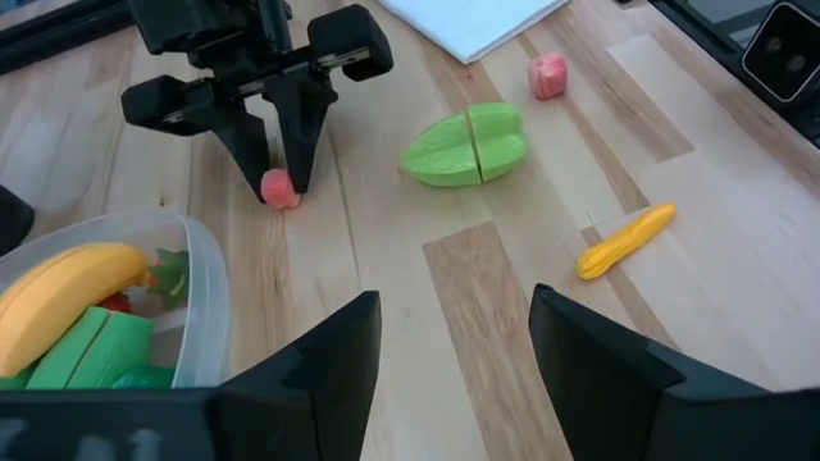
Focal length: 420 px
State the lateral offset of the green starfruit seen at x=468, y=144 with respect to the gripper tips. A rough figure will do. 0.02 m to the right.
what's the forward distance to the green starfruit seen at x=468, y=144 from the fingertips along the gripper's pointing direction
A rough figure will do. 0.15 m.
